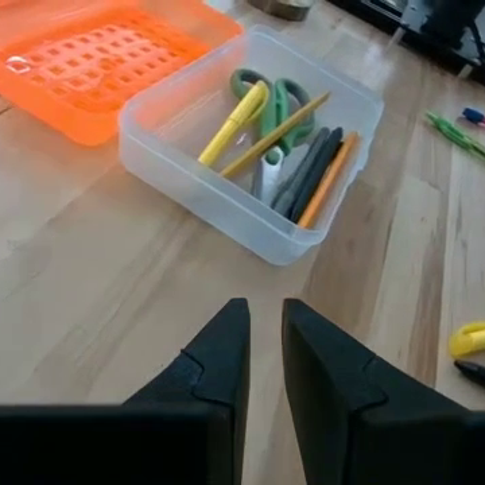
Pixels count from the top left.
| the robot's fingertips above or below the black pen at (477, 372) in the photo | above |
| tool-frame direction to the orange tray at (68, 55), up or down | up |
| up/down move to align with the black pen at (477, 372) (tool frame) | 9.7cm down |
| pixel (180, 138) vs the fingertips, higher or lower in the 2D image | higher |
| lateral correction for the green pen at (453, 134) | 22.6cm right |
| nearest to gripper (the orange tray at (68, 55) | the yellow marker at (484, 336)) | the yellow marker |
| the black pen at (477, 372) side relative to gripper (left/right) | right |
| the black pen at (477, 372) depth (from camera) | 24.8cm |
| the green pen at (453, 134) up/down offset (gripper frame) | 1.0cm up |
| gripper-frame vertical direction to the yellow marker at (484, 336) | down |
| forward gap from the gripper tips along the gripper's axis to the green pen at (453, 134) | 38.0cm |
